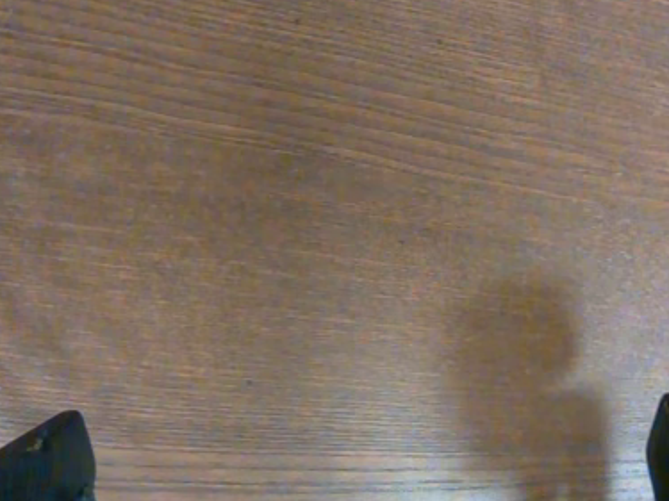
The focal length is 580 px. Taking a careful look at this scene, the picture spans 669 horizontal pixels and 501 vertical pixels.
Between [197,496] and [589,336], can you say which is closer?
[197,496]

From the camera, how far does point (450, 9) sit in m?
0.27

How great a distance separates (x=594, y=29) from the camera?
0.921ft

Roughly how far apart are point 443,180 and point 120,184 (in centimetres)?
14.8

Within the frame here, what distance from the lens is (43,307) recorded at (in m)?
0.26

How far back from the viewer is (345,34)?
265 millimetres

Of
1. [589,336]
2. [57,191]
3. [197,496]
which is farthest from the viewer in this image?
[589,336]

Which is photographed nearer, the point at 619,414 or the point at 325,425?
the point at 325,425

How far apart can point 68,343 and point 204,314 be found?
0.06 metres

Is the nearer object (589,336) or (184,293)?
(184,293)

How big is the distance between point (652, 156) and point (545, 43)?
0.268 ft

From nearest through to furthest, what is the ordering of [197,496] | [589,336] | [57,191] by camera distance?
[57,191]
[197,496]
[589,336]

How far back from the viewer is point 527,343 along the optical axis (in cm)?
29.2

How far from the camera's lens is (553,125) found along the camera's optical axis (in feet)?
0.93

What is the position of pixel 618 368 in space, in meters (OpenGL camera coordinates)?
(0.150, -0.062, -0.300)

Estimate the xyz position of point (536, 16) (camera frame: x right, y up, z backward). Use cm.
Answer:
(9.9, 11.4, -27.6)

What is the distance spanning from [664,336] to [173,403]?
0.831 feet

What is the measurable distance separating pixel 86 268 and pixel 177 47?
0.10 m

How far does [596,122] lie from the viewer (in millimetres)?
285

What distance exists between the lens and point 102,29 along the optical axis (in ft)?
0.82

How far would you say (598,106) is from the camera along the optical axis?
0.934ft

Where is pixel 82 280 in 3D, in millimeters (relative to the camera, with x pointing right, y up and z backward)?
(-111, -13, -259)

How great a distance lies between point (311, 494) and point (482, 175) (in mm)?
176
